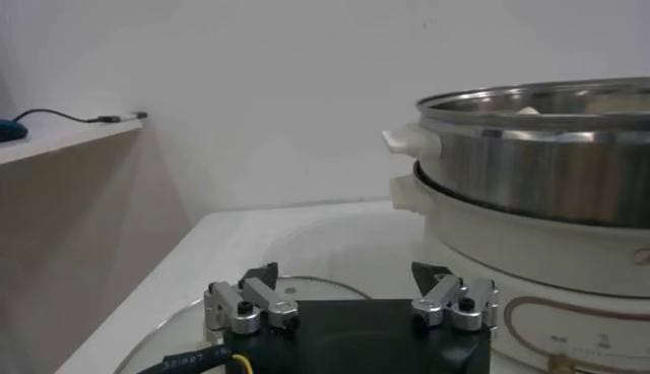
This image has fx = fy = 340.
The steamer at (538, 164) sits 227 millimetres from the camera.
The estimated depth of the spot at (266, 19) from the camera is 596 millimetres.
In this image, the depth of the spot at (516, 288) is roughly 263 millimetres.
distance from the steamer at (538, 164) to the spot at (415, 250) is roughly 286 millimetres
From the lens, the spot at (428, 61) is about 606 millimetres away.
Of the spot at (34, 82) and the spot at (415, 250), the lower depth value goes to the spot at (415, 250).
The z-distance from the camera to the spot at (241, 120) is 659 millimetres.
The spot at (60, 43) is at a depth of 624 millimetres.
